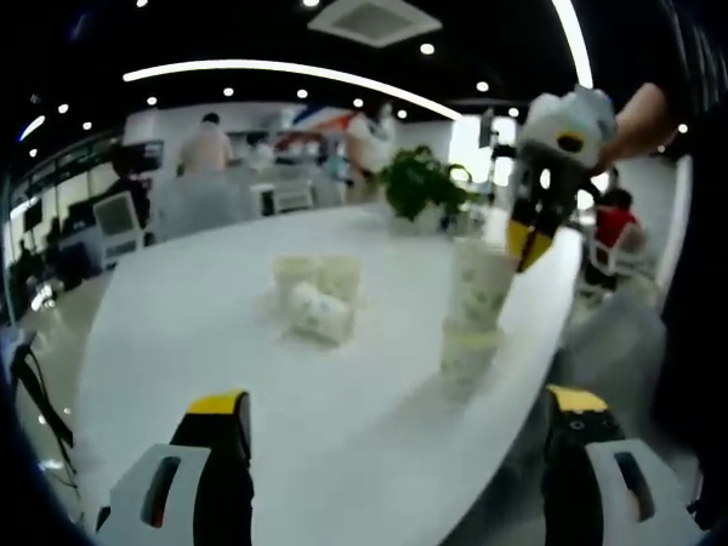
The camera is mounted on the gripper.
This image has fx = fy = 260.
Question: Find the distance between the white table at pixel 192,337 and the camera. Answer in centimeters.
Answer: approx. 34.7 cm

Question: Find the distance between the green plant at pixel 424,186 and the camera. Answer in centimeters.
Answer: approx. 80.3 cm

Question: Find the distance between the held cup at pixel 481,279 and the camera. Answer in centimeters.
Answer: approx. 21.2 cm

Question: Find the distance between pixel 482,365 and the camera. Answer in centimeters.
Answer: approx. 24.1 cm

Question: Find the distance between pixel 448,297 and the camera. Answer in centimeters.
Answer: approx. 49.6 cm

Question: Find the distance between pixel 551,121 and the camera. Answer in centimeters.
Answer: approx. 14.9 cm

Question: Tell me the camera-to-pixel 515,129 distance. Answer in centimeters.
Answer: approx. 422.0 cm

